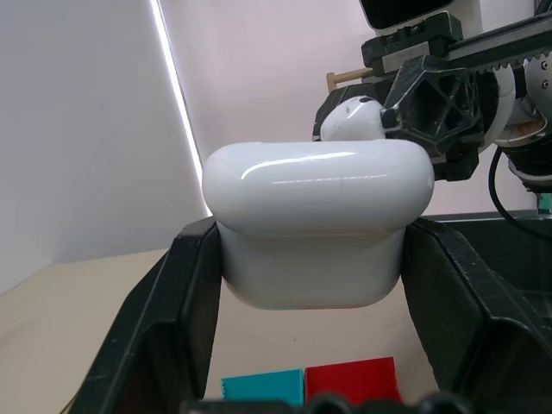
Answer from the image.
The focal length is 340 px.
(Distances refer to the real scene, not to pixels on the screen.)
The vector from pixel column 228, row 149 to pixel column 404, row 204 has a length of 4.1 cm.
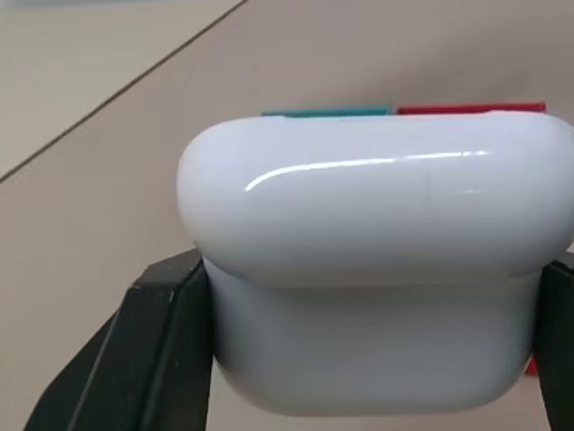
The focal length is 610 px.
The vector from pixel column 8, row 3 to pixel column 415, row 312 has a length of 91.3 cm.
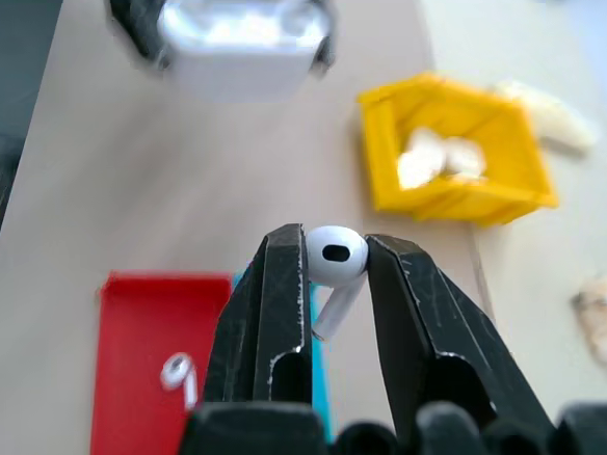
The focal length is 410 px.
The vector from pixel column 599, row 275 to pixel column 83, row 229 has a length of 52.4 cm.
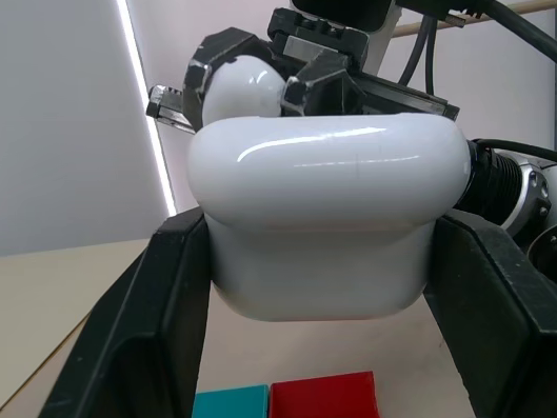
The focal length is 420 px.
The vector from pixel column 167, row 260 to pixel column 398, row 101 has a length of 12.0 cm.
